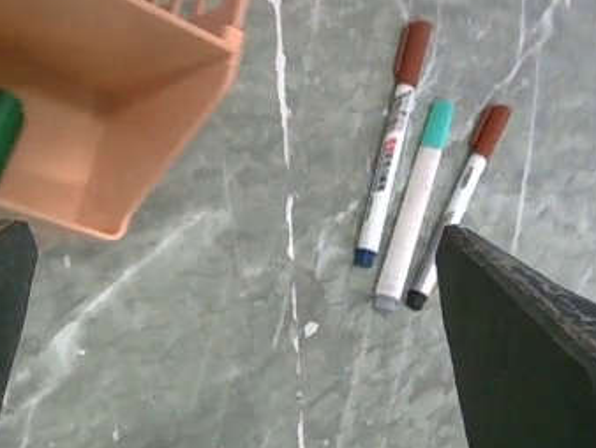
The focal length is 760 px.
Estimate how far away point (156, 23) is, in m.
0.233
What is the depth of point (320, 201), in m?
0.373
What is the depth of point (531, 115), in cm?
48.9
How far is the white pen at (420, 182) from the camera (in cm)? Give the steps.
True size ≈ 12.3 cm
Edge pixels: (383, 311), (445, 99)
Apparent size = √((445 - 383)² + (311 - 99)²) = 221 px
Depth = focal length × true size / apparent size = 760 × 12.3 / 221 = 42.3 cm
